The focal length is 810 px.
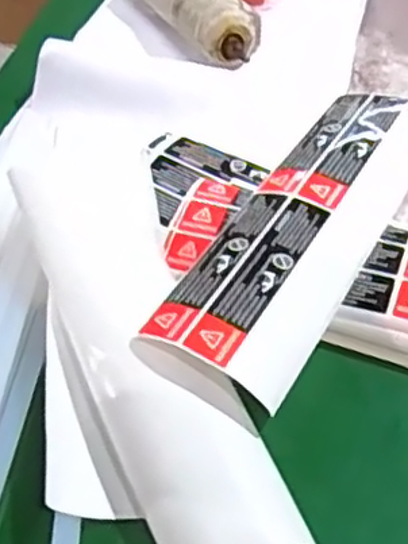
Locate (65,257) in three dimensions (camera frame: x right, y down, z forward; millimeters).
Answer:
(-71, -8, 410)

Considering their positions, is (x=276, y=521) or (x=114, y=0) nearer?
(x=276, y=521)

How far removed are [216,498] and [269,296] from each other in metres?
0.10

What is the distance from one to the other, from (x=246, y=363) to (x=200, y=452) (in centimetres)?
4.3

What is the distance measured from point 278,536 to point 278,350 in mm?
82

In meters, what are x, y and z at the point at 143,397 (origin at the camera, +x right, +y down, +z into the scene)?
(-0.027, 0.056, 0.359)

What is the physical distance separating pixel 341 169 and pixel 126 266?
5.17 inches

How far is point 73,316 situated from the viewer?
388 mm

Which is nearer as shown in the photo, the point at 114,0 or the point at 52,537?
the point at 52,537

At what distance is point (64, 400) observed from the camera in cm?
36.2

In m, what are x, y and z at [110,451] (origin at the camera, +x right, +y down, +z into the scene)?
(-0.041, 0.079, 0.351)

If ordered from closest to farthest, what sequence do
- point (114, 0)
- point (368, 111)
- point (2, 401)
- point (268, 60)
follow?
point (2, 401)
point (368, 111)
point (268, 60)
point (114, 0)

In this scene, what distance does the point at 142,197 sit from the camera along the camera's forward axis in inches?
18.39

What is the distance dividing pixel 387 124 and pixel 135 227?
15.9cm

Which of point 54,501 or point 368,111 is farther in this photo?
point 368,111

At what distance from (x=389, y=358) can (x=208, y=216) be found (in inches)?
4.96

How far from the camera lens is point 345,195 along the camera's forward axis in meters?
0.44

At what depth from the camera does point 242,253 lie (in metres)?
0.40

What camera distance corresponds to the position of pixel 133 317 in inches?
15.51

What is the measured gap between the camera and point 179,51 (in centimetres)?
62.9

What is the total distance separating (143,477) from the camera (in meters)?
0.34

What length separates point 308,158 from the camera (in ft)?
1.51

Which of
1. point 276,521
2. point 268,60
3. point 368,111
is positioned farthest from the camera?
point 268,60
